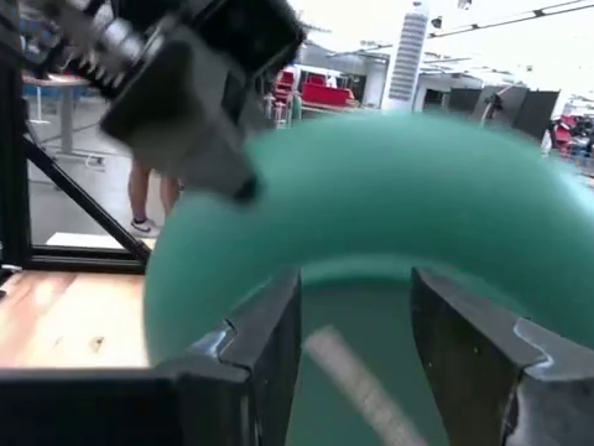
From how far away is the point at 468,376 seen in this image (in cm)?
7.3

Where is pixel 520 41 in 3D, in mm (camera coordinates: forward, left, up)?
(4376, -2482, 2014)

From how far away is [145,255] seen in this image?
2.545 feet

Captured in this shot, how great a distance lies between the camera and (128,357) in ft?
1.808

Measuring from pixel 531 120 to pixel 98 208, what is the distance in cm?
359.7

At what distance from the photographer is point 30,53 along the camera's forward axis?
0.523 ft

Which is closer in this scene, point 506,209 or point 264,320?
point 264,320

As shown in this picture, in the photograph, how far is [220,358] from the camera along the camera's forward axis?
0.062 metres

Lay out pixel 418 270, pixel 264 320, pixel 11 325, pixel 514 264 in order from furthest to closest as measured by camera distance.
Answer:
pixel 11 325
pixel 514 264
pixel 418 270
pixel 264 320

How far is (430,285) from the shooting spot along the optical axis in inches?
3.56

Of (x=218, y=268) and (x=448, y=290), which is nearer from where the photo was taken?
(x=448, y=290)

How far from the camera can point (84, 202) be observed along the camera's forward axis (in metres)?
0.729

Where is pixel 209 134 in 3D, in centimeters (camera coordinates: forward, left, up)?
(15.7, 3.3, 3.4)

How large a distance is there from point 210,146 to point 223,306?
2.36 inches

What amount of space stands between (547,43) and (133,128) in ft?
17.271

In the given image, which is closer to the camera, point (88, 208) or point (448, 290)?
point (448, 290)

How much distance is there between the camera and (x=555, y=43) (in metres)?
4.193

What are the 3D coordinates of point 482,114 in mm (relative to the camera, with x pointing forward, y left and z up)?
(3587, -1673, 979)

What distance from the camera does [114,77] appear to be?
0.171m

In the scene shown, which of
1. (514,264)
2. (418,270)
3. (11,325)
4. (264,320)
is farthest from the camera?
(11,325)

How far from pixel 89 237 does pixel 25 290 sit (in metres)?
0.240

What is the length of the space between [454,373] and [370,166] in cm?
8.2

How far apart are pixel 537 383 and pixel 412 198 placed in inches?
3.54
